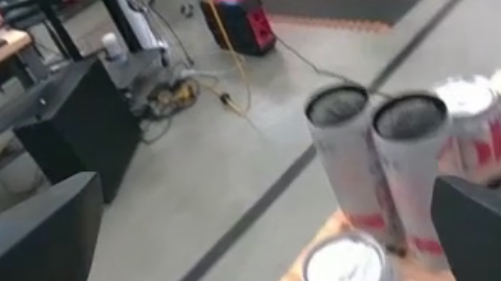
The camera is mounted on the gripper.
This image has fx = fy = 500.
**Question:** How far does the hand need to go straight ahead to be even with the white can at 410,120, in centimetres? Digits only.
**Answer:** 23.5

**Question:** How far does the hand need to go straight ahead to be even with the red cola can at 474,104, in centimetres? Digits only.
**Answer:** 27.2

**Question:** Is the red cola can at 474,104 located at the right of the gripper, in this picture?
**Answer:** yes

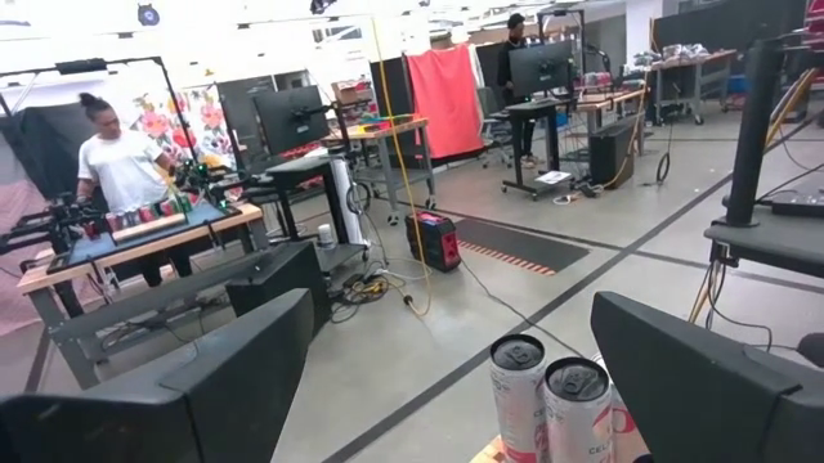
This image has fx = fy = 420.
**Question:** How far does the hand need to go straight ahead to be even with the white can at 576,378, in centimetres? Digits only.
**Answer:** 20.3

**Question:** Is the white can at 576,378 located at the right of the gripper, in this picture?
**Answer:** yes

